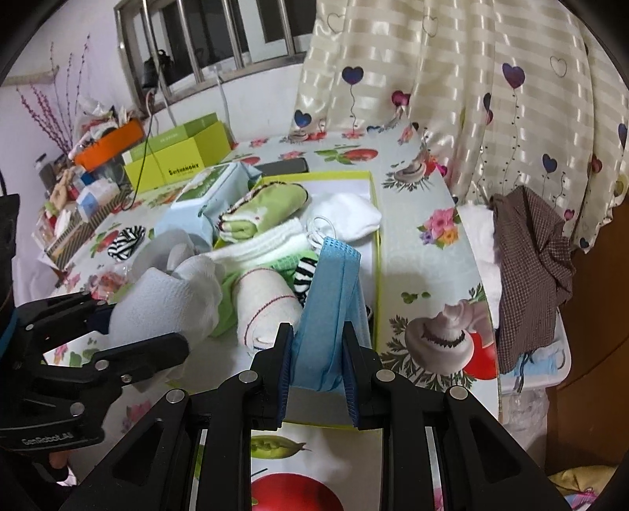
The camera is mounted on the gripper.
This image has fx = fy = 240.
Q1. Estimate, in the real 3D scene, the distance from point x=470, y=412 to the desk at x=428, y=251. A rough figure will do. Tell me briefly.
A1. Looks like 181 mm.

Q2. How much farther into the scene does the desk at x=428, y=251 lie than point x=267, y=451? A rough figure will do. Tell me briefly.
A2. 92 mm.

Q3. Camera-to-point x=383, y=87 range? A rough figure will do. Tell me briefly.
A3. Approximately 377 mm.

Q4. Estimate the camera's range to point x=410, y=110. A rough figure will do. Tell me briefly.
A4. Looks like 402 mm.

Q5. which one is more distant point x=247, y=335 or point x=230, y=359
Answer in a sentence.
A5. Point x=230, y=359 is the farther one.

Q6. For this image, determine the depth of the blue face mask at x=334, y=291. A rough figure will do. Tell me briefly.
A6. Somewhere near 126 mm.

